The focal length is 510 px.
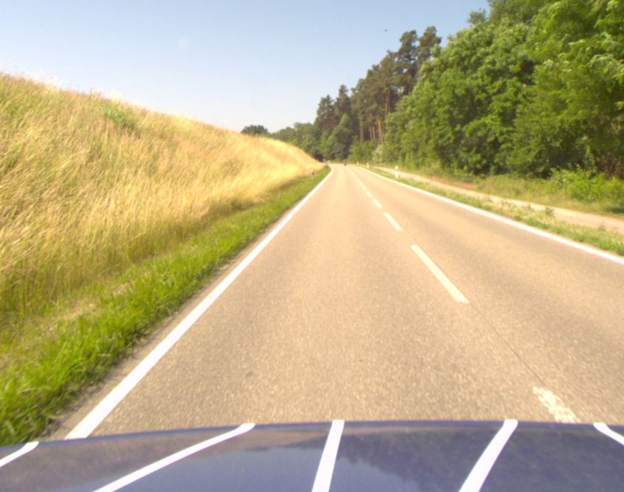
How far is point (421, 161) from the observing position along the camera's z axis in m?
72.0

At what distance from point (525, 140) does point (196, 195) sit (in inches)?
918

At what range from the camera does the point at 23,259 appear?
24.3 ft

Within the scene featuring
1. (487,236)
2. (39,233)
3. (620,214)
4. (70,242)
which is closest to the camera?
(39,233)

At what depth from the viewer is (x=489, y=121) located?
36.0 meters

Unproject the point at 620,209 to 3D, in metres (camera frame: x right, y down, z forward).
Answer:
(12.99, -1.54, 20.73)

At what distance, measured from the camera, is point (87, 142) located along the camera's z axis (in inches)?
595

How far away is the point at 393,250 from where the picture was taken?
31.9ft

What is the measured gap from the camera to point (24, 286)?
652 centimetres

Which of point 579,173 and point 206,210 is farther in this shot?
point 579,173

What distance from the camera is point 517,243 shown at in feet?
32.7

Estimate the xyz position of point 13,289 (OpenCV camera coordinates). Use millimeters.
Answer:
(-3705, 499, 6791)

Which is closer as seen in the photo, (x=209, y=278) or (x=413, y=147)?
(x=209, y=278)

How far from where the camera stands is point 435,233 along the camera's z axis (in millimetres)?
11535

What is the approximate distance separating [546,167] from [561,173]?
3317 mm

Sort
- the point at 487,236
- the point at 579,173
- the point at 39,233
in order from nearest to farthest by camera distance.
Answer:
the point at 39,233 < the point at 487,236 < the point at 579,173

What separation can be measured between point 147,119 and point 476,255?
67.8 feet

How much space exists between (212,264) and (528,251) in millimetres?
5490

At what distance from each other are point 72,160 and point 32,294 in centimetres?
590

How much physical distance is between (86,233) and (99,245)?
1186 mm

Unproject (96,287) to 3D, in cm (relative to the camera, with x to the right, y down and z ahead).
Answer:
(-283, 50, 715)

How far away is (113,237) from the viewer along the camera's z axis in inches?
369

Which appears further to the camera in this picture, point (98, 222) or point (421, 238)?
point (421, 238)
